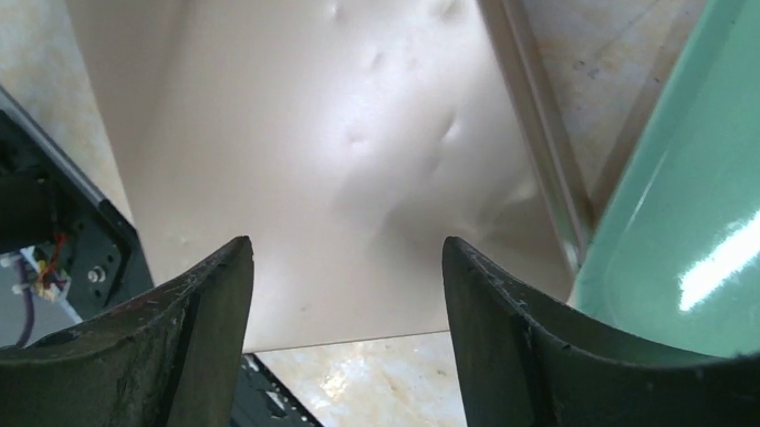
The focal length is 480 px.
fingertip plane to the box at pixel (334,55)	7.1 centimeters
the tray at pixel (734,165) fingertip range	15.2 centimeters
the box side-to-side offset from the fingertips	Left: 0.6 centimeters
